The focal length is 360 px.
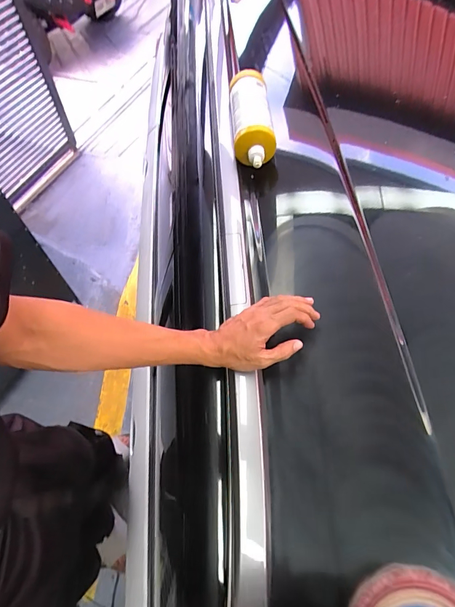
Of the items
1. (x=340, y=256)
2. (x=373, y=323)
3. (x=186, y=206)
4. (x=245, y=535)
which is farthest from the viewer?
(x=186, y=206)

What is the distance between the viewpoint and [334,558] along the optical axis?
453mm

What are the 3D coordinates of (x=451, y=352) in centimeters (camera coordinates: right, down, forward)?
(33.2, 7.2, 53.3)

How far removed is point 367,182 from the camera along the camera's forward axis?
7.975ft

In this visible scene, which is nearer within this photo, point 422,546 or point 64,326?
point 64,326

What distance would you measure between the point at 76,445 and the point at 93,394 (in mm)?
1629

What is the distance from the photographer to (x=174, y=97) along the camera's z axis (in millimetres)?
1646

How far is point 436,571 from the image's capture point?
440 millimetres

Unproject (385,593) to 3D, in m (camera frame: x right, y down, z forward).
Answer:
(0.190, 0.348, 0.430)

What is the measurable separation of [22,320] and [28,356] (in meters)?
0.043

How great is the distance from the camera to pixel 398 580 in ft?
1.424

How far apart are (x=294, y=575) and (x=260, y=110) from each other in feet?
2.749

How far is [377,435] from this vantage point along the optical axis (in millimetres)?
504

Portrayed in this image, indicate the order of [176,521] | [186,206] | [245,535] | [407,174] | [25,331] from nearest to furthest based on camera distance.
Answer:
1. [25,331]
2. [245,535]
3. [186,206]
4. [176,521]
5. [407,174]

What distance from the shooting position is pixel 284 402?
54.1 cm

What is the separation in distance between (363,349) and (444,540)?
0.817ft

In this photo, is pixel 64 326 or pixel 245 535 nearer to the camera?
pixel 64 326

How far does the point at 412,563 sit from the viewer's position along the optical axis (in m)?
0.439

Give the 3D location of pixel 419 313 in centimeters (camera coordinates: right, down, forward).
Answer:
(29.8, 1.5, 55.9)

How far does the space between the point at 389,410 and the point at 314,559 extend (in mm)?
217

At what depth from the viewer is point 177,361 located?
484mm

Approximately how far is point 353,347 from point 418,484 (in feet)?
0.635

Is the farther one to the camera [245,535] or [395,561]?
[245,535]
